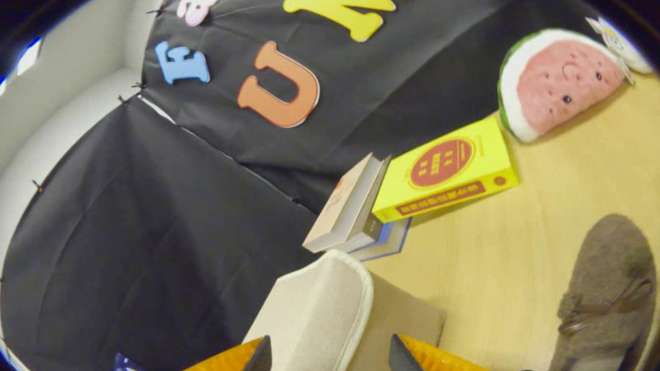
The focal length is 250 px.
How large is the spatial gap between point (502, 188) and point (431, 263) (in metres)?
0.172

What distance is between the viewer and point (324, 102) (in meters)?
0.804

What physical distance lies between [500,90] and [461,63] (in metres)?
0.285

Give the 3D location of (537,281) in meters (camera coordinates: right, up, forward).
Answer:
(0.206, -0.097, 0.165)

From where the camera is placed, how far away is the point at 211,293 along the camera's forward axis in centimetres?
93.4

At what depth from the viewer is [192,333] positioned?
0.802m

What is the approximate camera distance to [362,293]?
0.182 m

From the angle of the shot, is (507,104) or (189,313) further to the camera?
(189,313)

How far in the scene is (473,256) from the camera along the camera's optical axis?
0.273m

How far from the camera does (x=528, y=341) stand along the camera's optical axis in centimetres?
12.1

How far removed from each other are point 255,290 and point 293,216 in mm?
425

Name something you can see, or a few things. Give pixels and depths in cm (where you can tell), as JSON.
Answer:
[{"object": "pale book", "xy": [349, 206], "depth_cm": 53.5}, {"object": "wooden table", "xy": [516, 254], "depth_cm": 21.6}, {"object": "beige fabric storage box", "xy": [373, 362], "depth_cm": 15.1}, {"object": "yellow book", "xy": [446, 168], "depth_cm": 39.7}, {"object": "watermelon plush", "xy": [555, 82]}]

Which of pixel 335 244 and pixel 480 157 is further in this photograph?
pixel 335 244

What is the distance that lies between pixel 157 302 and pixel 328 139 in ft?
3.554

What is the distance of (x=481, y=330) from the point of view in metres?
0.177

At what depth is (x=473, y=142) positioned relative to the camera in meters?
0.390

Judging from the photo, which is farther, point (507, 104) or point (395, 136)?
point (395, 136)

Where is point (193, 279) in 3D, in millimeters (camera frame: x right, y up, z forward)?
(-627, -456, 936)
